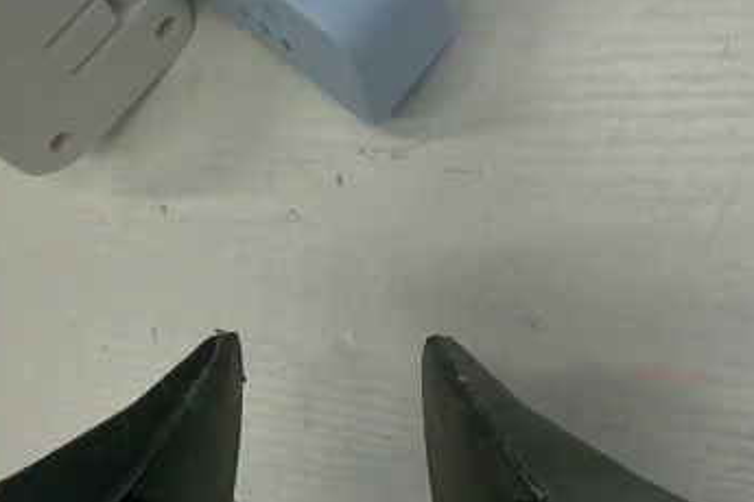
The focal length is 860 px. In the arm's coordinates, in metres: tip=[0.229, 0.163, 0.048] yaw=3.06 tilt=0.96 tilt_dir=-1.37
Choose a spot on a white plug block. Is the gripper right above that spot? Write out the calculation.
White plug block: at (31, 12)
Going straight down, the gripper lands at: (403, 341)
Offset right in the image: about -0.053 m
Offset up in the image: about 0.063 m
Image right, in the arm's axes = (cos(yaw), sin(yaw)) = (cos(3.06), sin(3.06)) = (-0.997, 0.082)
Image up, in the arm's axes = (-sin(yaw), cos(yaw)) = (-0.082, -0.997)
Move = offset right * image right + offset up * image up = -0.053 * (-0.997, 0.082) + 0.063 * (-0.082, -0.997) = (0.048, -0.067) m
New position = tip + move = (0.229, 0.163) + (0.048, -0.067) = (0.277, 0.096) m
Distance to move = sqrt(0.048^2 + (-0.067)^2) = 0.082 m
Lined up (within 0.02 m)? 0.082 >= 0.02, so no
